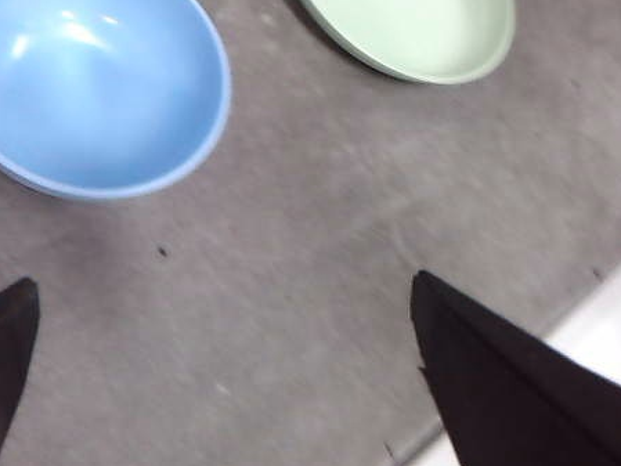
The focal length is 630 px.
Would the white floor strip seen at (612,333) be left of centre in a horizontally flipped copy of this image?
=> Yes.
Measured horizontally, which side edge of the photo is a shorter distance from the bowl seen at (83,65): right or left?
=> Left.
